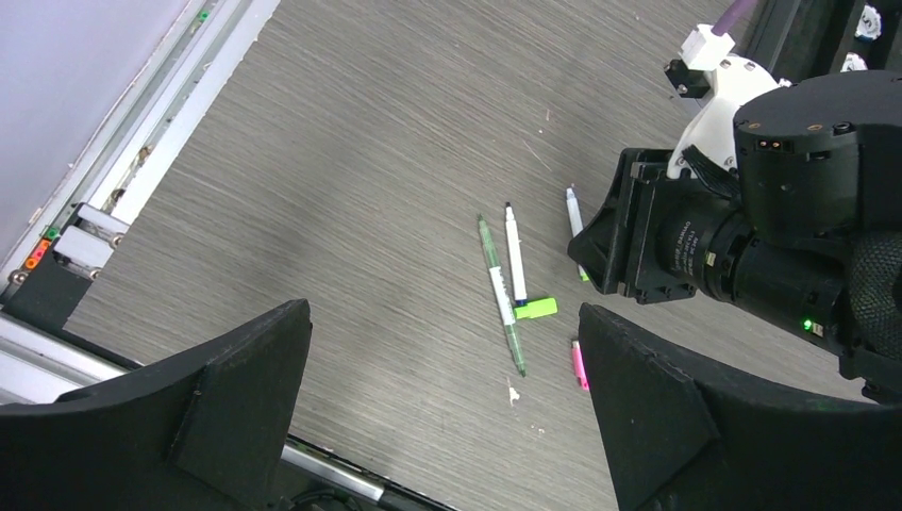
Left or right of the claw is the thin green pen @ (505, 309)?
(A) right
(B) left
(A)
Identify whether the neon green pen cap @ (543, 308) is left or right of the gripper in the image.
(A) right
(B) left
(A)
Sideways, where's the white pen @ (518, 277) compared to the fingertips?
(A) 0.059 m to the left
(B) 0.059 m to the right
(B)
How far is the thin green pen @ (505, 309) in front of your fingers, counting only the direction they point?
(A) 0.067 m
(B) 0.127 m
(B)
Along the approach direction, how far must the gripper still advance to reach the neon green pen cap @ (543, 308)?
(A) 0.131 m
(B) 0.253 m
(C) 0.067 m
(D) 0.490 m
(A)
